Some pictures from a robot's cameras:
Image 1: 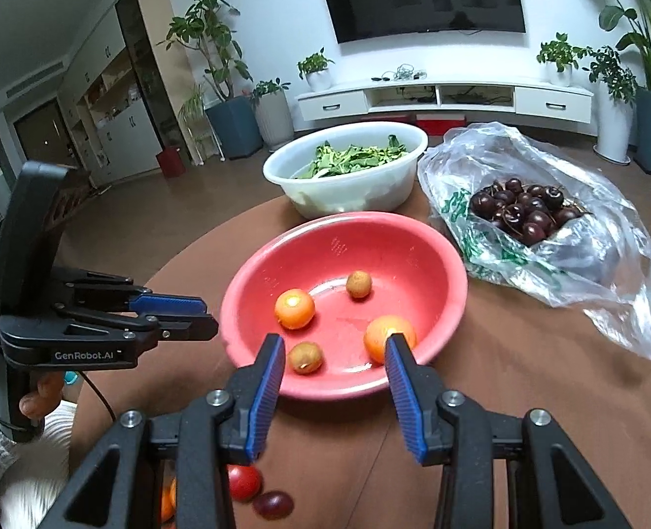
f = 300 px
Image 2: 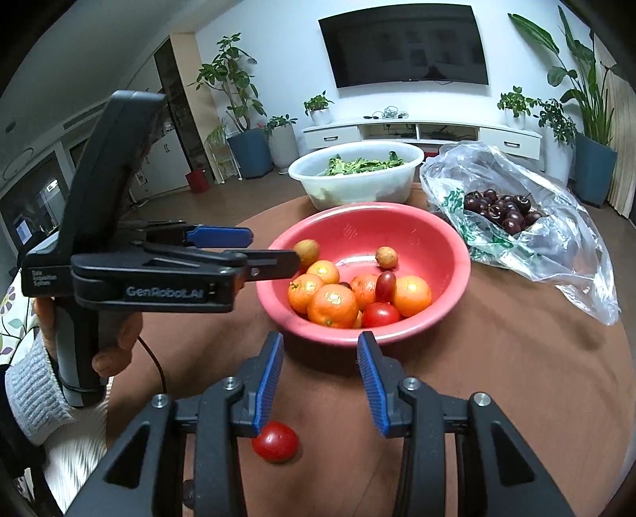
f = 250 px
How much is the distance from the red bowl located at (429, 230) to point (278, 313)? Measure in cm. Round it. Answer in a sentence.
The actual distance between the red bowl located at (429, 230) and point (278, 313) is close to 17 centimeters.
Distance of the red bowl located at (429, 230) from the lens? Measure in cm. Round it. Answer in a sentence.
The red bowl located at (429, 230) lies at roughly 23 centimeters from the camera.
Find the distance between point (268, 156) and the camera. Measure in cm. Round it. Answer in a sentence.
The distance between the camera and point (268, 156) comes out to 235 centimeters.
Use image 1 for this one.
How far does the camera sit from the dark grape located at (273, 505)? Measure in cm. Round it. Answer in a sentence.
The distance between the camera and the dark grape located at (273, 505) comes out to 14 centimeters.
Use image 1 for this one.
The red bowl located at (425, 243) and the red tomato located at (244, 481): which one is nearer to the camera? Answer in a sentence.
Of the red bowl located at (425, 243) and the red tomato located at (244, 481), nearest the camera position is the red tomato.
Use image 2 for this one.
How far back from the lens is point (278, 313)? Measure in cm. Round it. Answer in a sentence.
From where the picture was taken, point (278, 313) is about 17 centimeters away.
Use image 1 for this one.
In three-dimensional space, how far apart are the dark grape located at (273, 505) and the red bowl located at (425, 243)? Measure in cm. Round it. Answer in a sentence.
Taking depth into account, the dark grape located at (273, 505) and the red bowl located at (425, 243) are 23 centimeters apart.
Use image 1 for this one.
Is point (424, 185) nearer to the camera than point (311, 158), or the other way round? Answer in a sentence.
In the depth comparison of point (311, 158) and point (424, 185), the closer one is point (424, 185).
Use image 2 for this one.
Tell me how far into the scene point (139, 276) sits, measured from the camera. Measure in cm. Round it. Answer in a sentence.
Relative to the camera, point (139, 276) sits at a depth of 9 centimeters.
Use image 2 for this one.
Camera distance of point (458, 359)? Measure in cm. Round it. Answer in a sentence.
From the lens, point (458, 359) is about 16 centimeters away.
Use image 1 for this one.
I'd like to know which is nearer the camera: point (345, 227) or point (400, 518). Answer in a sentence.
Of point (345, 227) and point (400, 518), nearest the camera position is point (400, 518).
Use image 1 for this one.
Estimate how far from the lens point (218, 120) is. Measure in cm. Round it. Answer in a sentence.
The depth at point (218, 120) is 232 centimeters.
